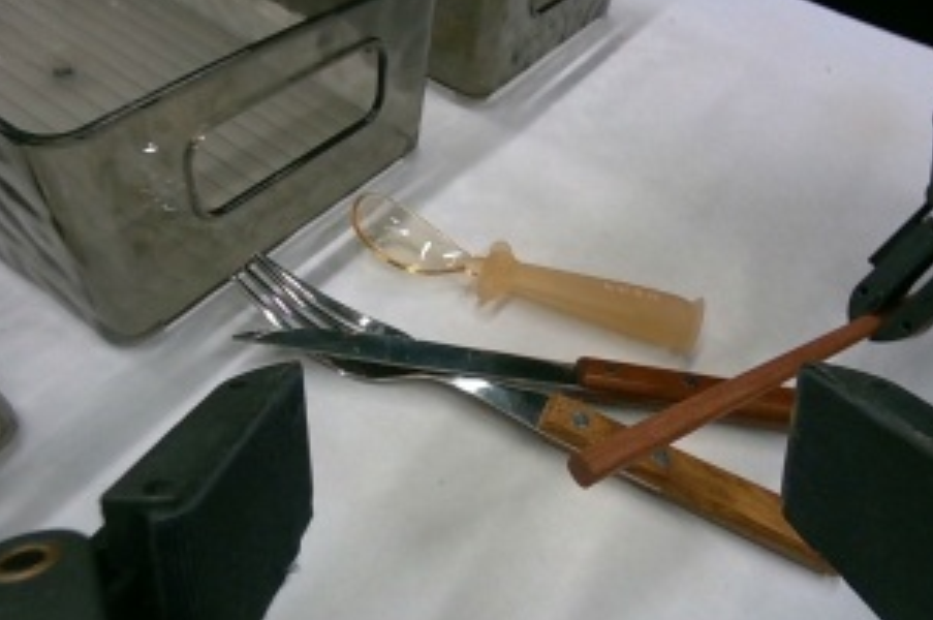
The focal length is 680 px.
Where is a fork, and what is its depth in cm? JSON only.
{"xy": [708, 491], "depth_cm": 19.8}
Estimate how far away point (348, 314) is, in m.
0.225
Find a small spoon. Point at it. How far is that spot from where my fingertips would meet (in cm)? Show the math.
Where the fingertips would meet: at (550, 398), depth ~ 11.4 cm
Small spoon: at (646, 314), depth ~ 23.2 cm
Ahead = object depth - fingertip depth = 23.2 - 11.4 = 11.8 cm
Right of the fingertips ~ 4.3 cm
Down from the fingertips ~ -2.1 cm
Distance = sqrt(ahead**2 + right**2 + down**2) = sqrt(11.8**2 + 4.3**2 + (-2.1)**2) = 12.7 cm
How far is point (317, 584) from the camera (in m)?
0.175
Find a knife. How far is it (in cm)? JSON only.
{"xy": [605, 379], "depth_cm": 21.5}
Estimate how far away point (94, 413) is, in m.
0.192
